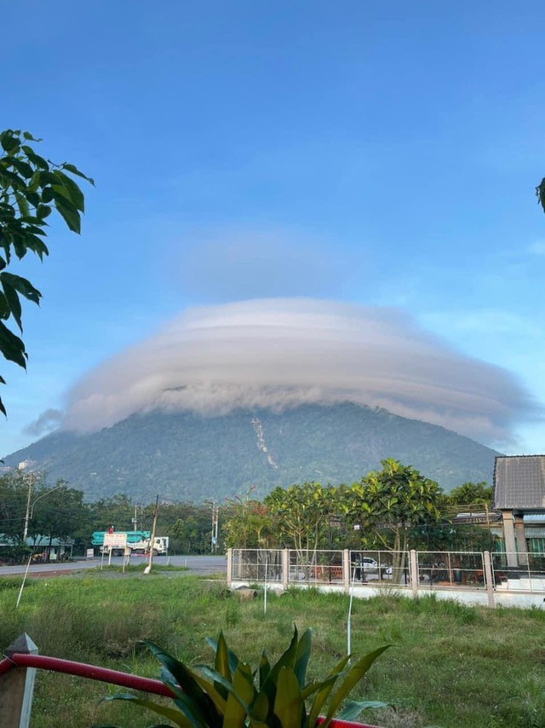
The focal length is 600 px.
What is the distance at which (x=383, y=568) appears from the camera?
2130 centimetres

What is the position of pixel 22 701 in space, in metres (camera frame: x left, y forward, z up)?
(0.77, 1.85, -1.04)

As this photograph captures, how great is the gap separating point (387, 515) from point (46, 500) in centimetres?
4372

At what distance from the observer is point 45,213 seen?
226 cm

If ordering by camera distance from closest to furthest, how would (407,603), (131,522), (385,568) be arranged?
(407,603) → (385,568) → (131,522)

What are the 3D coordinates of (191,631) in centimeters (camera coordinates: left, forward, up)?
(166, 1216, -543)

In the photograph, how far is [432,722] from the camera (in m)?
6.49

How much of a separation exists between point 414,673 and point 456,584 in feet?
37.7

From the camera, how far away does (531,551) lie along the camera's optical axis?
20094 mm

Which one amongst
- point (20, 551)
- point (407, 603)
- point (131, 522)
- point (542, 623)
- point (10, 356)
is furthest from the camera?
point (131, 522)

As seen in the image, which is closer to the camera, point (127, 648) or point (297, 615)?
point (127, 648)

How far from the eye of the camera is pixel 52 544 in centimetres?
5931

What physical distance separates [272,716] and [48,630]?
8633mm

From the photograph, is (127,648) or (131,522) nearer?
(127,648)

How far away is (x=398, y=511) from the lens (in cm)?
2203

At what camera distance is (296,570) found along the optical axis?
76.9 feet

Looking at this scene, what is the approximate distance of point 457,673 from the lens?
349 inches

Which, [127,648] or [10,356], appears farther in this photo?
[127,648]

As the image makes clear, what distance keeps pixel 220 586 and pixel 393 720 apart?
1677cm

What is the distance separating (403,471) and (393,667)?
13871mm

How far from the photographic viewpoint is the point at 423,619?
48.6 ft

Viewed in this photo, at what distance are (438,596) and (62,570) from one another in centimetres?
2932

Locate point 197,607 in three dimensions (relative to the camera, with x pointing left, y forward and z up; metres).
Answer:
(2.11, 16.75, -6.82)
